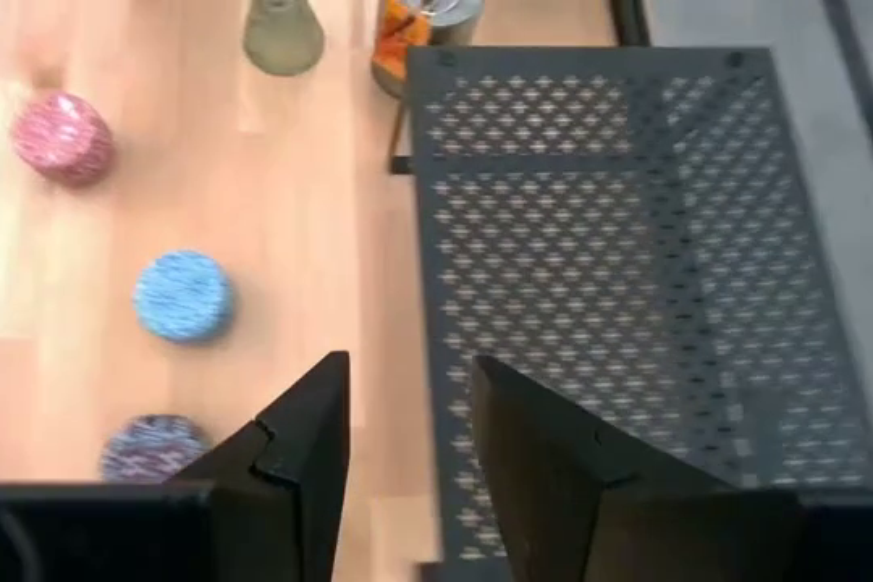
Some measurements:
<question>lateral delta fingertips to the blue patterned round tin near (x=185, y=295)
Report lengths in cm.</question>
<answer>13.5 cm left.</answer>
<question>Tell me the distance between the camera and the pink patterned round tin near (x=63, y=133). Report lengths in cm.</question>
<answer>37.8 cm.</answer>
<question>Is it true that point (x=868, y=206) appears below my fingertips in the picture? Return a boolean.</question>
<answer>False.</answer>
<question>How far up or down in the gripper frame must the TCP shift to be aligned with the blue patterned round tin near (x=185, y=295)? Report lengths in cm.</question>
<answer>7.1 cm down.</answer>
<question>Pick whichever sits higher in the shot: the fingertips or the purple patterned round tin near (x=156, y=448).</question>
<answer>The fingertips.</answer>
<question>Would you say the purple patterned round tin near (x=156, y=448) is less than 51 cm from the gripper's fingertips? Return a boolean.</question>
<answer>True</answer>
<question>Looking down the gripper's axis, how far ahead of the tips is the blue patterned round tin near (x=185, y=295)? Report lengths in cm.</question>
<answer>23.5 cm.</answer>
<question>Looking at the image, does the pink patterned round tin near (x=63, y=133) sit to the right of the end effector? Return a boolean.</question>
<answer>False</answer>
